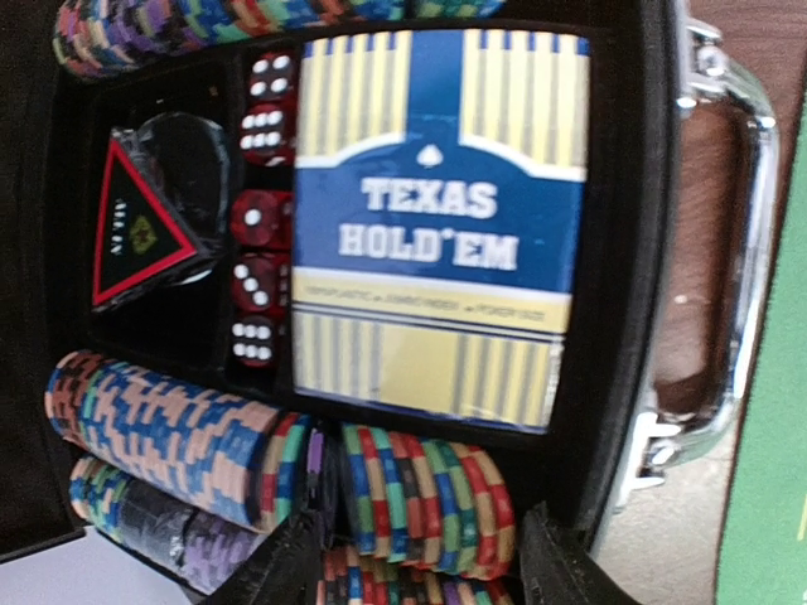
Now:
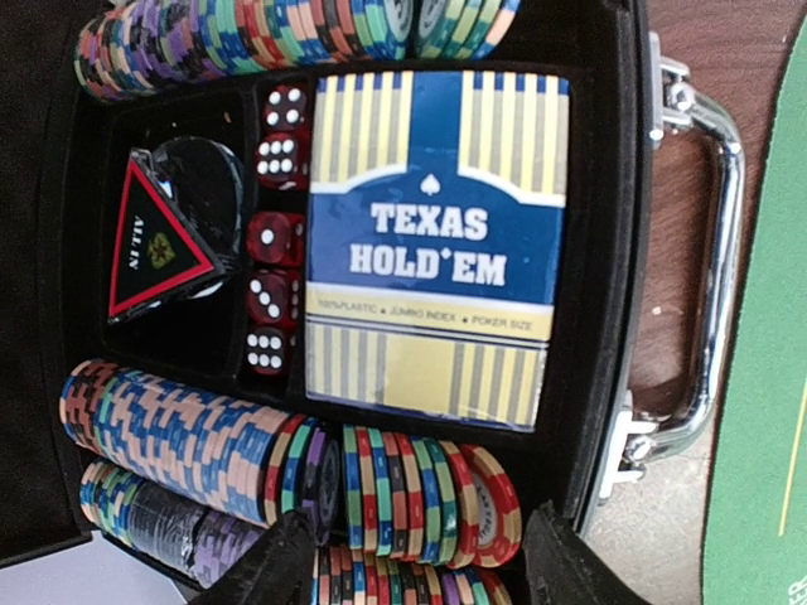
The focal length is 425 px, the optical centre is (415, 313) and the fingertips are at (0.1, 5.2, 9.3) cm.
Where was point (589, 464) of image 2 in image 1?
[607, 472]
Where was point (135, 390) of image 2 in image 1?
[119, 383]
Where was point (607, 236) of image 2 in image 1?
[631, 215]
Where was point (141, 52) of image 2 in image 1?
[119, 24]
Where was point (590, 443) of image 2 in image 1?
[609, 449]
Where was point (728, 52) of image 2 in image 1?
[759, 19]
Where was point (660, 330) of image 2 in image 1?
[683, 321]
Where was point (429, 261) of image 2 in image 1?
[428, 242]
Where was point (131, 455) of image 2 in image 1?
[116, 452]
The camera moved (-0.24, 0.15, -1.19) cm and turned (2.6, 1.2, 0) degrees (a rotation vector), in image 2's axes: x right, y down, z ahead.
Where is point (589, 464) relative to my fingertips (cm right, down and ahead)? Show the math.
In image 1: (607, 472)
Lens distortion: noticeable, but triangulation still works here
With the camera's turn undone = (607, 472) rotated by (-2.6, -1.2, 0) degrees = (600, 493)
Shift in y = 493 - 464 = 29 px
Pixels from centre = 493 - 313 = 180 px
Depth = (focal length * move down - pixels from centre * move ahead) / shift = (425 * 0.15 - 180 * (-1.19)) / 29 = (63.75 - (-214.2)) / 29 = 277.95 / 29 = 9.6 cm
Right of the camera ~ 4.4 cm
Down from the camera ~ 3.8 cm
Offset = (right, down, depth) - fingertips = (4.4, 3.8, 9.6) - (0.1, 5.2, 9.3) = (4.3, -1.4, 0.3) cm
Between the fingers? maybe
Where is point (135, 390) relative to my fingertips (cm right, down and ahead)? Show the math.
In image 1: (119, 383)
Lens distortion: too large to triangulate
Depth by eye ~ 12.4 cm
Right of the camera ~ -9.7 cm
Down from the camera ~ 2.6 cm
Offset = (right, down, depth) - fingertips = (-9.7, 2.6, 12.4) - (0.1, 5.2, 9.3) = (-9.8, -2.6, 3.1) cm
Between the fingers? no
